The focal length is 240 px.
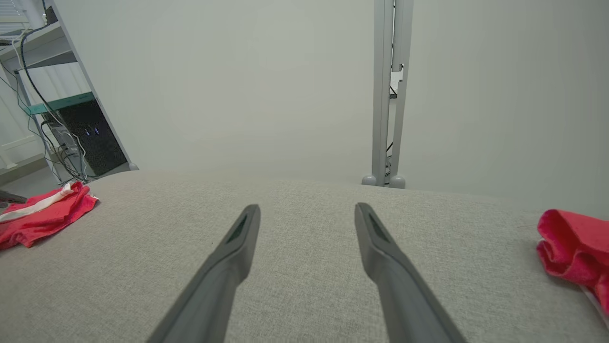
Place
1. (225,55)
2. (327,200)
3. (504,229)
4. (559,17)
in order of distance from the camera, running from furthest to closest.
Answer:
(225,55), (559,17), (327,200), (504,229)

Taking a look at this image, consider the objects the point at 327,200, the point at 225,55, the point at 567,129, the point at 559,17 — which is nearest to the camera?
the point at 327,200

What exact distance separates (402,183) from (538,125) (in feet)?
0.952

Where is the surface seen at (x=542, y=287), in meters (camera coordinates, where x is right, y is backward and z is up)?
(0.181, -0.169, -0.088)

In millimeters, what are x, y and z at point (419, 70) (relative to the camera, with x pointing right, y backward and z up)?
(241, -485, 209)

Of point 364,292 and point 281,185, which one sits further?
point 281,185

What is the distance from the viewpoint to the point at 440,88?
48.5 cm

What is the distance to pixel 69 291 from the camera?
219mm

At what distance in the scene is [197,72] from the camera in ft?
2.193

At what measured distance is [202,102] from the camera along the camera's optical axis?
71.0 cm

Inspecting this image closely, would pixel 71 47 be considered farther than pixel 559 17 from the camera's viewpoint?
Yes

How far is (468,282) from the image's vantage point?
180 mm

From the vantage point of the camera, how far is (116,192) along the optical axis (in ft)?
1.396

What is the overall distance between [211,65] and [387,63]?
1.505ft

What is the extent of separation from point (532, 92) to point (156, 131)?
3.430 ft

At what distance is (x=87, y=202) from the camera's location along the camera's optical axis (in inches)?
14.86

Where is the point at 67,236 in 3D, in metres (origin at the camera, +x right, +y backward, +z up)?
(-0.321, -0.306, -0.089)

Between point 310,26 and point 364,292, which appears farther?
point 310,26

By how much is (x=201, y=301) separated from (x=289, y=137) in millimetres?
612

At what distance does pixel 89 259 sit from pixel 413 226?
1.182 ft

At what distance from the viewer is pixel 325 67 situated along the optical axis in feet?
1.787

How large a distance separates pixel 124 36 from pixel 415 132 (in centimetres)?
87.7

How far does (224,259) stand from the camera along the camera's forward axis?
0.077 m
